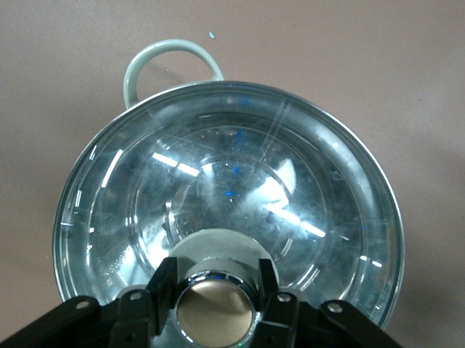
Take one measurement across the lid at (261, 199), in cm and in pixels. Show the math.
Actual size ≈ 22.3 cm
Endpoints: (66, 184), (398, 211)
Size in pixels = √((398 − 66)² + (211 − 184)²) = 333 px
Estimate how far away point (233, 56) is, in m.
0.300
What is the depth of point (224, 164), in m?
0.283
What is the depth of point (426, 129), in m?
0.303
